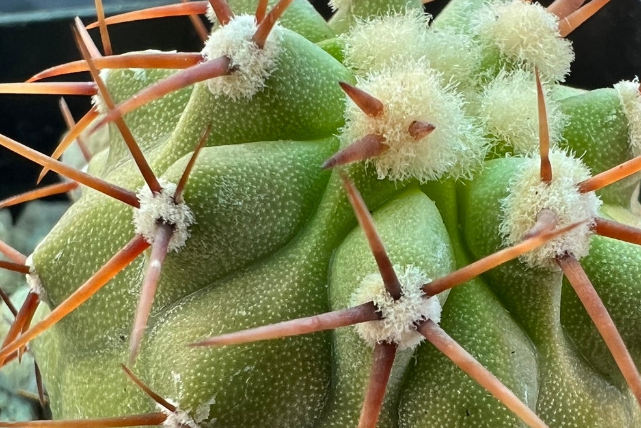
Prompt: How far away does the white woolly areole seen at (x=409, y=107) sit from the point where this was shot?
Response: Its depth is about 0.124 m.

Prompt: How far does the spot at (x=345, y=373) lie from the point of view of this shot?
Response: Close to 0.124 m.

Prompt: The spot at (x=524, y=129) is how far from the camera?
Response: I'd estimate 0.134 m.

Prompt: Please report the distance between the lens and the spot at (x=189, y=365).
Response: It's about 0.121 m away.

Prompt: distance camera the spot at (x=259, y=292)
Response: 0.124 m from the camera.

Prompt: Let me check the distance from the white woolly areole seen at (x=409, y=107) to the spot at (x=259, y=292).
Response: Roughly 0.021 m.

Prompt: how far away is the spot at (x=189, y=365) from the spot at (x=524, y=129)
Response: Straight line: 0.039 m.

